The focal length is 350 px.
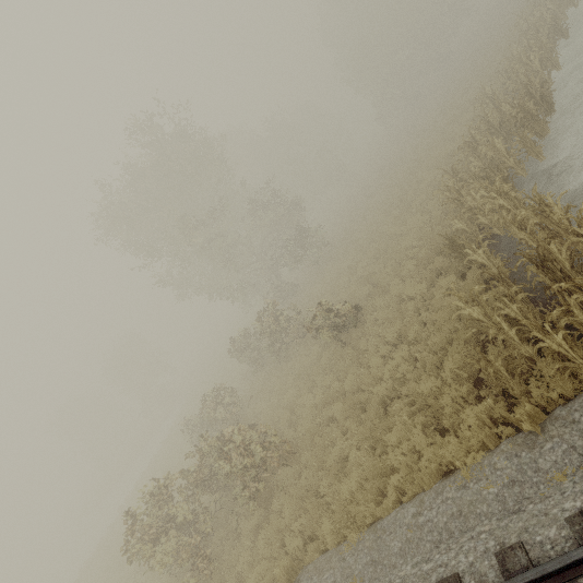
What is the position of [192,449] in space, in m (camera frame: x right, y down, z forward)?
(-6.62, 10.37, 23.58)

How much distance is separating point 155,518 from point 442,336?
1051cm

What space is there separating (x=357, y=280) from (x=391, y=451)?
11.3 meters

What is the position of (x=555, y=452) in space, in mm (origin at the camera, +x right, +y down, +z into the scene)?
(3839, 2331, 5440)

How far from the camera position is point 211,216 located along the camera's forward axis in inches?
879

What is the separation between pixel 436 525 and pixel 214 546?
881cm

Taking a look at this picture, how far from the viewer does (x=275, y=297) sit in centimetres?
2719

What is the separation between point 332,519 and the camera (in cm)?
877

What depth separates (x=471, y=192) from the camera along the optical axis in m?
11.3

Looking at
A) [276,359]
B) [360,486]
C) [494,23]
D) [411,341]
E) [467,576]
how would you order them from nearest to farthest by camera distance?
[467,576]
[360,486]
[411,341]
[276,359]
[494,23]

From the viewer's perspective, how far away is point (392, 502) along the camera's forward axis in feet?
24.9

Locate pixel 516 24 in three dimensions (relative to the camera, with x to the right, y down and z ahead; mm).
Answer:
(13555, -16157, 20716)

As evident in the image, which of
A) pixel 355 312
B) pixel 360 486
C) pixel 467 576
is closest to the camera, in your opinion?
pixel 467 576

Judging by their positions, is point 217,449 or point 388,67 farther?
point 388,67

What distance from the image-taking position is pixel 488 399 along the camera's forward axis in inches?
283

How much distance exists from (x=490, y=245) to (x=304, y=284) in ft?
58.0

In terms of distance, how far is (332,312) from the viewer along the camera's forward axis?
46.4ft

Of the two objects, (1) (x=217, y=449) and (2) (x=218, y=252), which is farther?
(2) (x=218, y=252)
